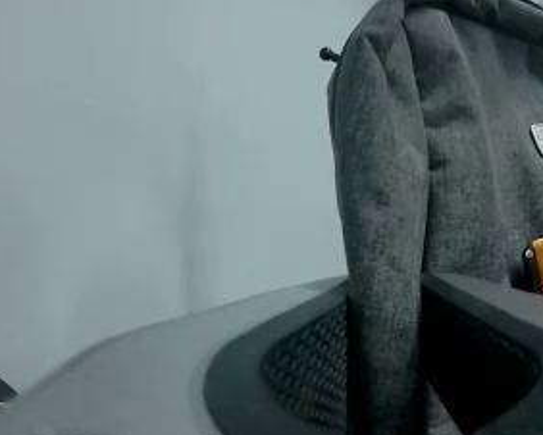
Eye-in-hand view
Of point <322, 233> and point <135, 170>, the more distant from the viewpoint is point <322, 233>.
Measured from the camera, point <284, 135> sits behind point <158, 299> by 191 mm.
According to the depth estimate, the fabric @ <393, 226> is 95 mm from the camera.
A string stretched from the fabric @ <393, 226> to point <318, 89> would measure 1214 mm.
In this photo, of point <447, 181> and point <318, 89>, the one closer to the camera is point <447, 181>.
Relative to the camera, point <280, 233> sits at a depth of 1155 mm.
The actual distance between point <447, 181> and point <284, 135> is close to 1040 mm.
